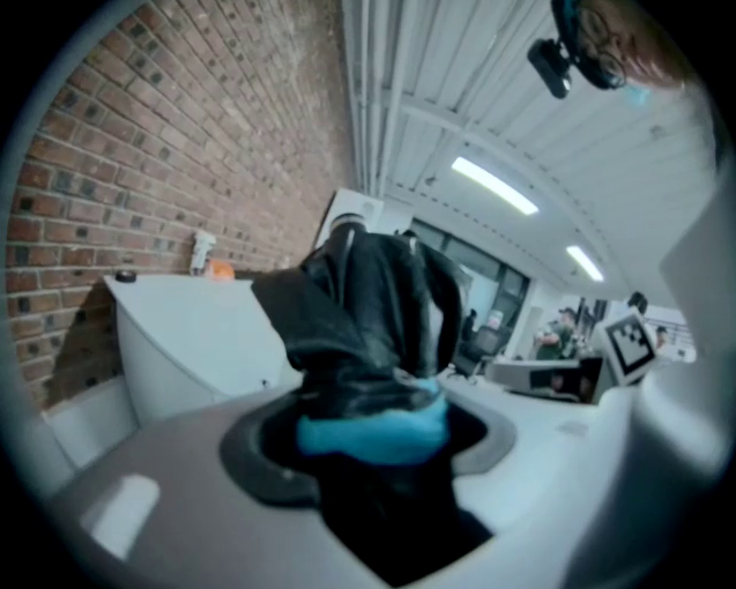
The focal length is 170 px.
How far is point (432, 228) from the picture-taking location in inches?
134.19

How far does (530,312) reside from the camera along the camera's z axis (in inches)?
125.28

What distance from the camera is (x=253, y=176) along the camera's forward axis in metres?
0.703

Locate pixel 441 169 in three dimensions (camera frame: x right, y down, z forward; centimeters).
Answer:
(106.5, -181.9, 208.6)

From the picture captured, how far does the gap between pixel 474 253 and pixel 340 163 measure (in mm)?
3259

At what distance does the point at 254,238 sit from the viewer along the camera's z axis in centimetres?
94.0

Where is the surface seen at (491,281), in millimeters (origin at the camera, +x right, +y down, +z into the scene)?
(2812, -306, 3469)

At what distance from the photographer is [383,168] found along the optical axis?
2.054m

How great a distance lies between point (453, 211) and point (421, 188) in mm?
826

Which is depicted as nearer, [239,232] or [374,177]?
[239,232]

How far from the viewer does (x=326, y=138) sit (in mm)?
1145

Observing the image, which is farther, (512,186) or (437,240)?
(437,240)

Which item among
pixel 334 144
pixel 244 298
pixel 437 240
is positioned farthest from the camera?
pixel 437 240

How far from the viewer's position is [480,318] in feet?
11.398

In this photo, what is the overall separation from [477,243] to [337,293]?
392.9 cm

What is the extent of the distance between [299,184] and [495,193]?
268.5cm

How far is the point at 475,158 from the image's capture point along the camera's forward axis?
1622 mm
